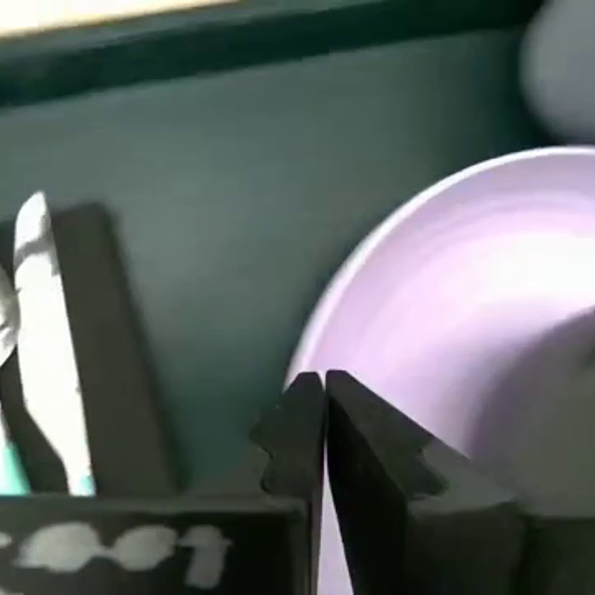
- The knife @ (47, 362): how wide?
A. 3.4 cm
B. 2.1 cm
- B
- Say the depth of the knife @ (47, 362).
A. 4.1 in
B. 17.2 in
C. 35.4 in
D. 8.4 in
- D
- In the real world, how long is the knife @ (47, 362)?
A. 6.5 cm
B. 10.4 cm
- B
